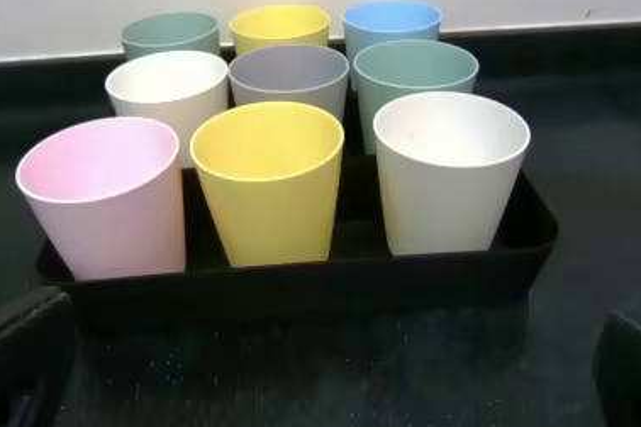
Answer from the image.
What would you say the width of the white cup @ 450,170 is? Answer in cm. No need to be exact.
Roughly 6 cm.
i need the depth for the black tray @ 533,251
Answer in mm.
About 256 mm from the camera.
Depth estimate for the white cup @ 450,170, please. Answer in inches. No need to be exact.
Roughly 10 in from the viewpoint.
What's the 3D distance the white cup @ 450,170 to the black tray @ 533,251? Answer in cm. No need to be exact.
Around 6 cm, point to point.
